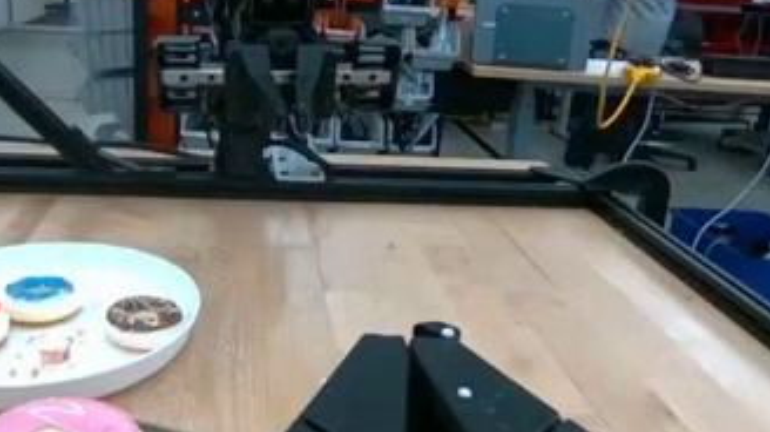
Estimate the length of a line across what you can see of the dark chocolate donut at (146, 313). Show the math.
Actual size ~ 4.6 cm
Edge pixels: (106, 314), (181, 314)
Apparent size = 181 - 106 = 75 px
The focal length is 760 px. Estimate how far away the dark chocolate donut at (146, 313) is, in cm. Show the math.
Depth = focal length * actual size / apparent size = 760 * 4.6 / 75 = 46.6 cm
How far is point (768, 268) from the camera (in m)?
2.545
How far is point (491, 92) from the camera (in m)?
2.615
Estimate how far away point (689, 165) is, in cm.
367.0
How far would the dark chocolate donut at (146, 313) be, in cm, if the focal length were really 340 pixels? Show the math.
Depth = focal length * actual size / apparent size = 340 * 4.6 / 75 = 20.9 cm
